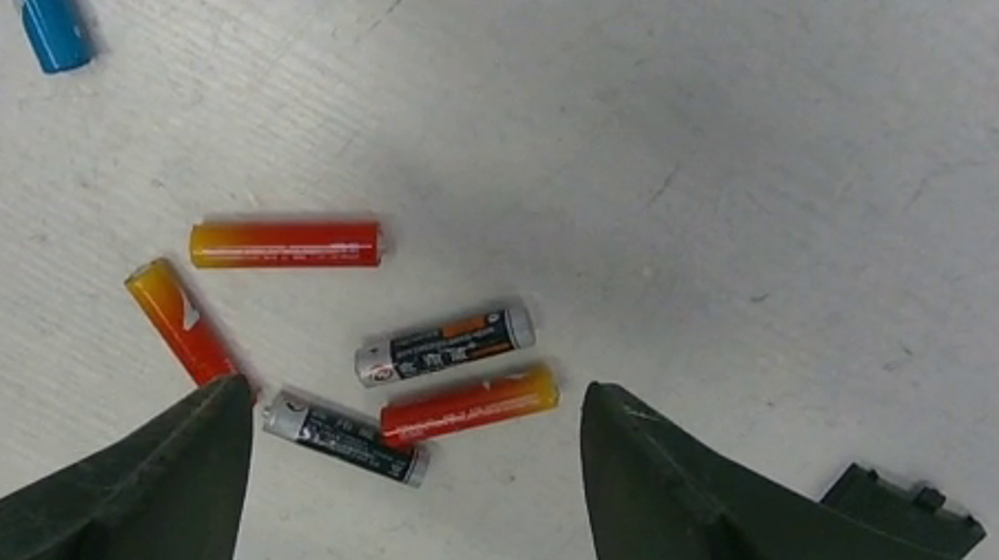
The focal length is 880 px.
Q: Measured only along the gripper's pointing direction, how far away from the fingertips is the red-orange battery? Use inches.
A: 1.2 inches.
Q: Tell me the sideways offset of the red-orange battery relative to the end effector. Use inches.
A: Right: 0.5 inches.
